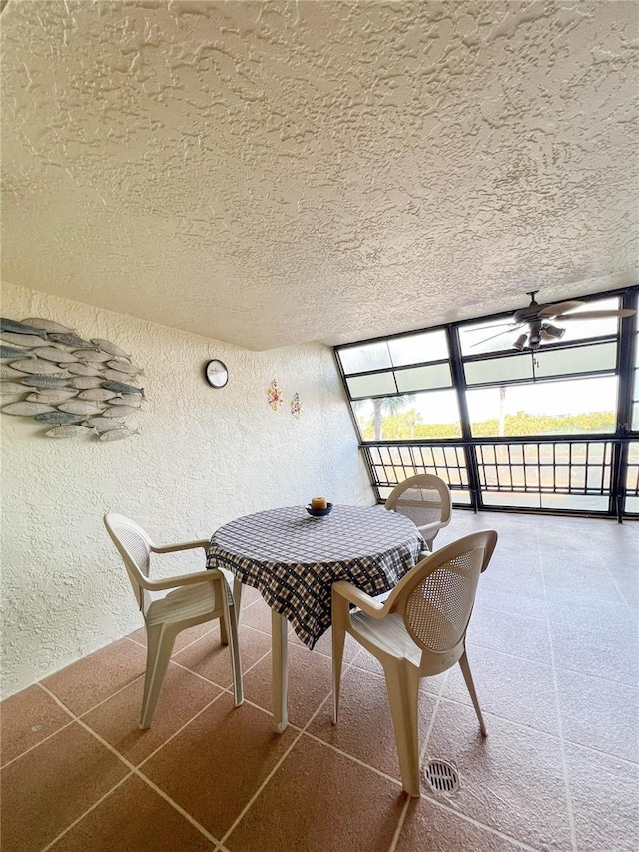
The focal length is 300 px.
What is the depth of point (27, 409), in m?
1.645
